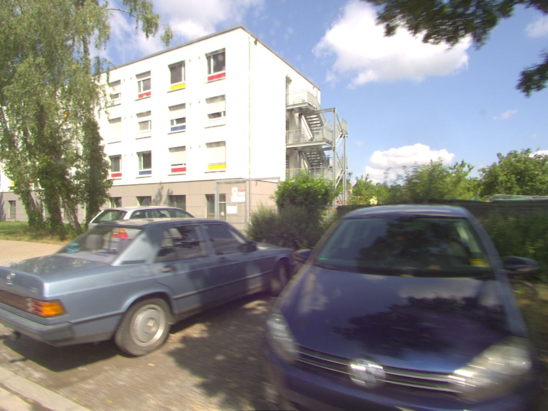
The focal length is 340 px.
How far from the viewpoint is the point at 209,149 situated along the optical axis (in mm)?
22133

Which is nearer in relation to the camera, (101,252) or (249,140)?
(101,252)

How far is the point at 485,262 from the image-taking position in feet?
8.61

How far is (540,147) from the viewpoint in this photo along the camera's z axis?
1941 centimetres

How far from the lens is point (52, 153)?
1250 centimetres

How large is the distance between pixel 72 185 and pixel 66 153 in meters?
1.25

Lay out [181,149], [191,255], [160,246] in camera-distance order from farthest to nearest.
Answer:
[181,149] → [191,255] → [160,246]

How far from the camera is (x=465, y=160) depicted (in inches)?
1177

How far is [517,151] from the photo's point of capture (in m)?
20.2

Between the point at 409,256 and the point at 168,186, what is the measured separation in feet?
70.2

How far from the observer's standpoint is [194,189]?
22494 mm

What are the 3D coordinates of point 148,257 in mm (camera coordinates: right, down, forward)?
(-1344, 530, 3574)

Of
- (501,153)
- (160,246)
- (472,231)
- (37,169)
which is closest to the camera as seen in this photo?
(472,231)

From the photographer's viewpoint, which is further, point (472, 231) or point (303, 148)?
point (303, 148)

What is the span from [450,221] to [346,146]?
2507 cm

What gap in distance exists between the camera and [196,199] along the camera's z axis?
882 inches

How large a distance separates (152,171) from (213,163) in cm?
559

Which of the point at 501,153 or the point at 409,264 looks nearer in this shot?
the point at 409,264

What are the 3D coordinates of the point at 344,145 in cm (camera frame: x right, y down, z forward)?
(566, -464, 2746)

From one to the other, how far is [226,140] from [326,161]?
31.2 feet

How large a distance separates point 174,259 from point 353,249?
2361 millimetres

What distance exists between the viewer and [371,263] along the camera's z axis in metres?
4.00

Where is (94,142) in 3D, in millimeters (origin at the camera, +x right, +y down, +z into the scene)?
(-7499, -2522, 13942)
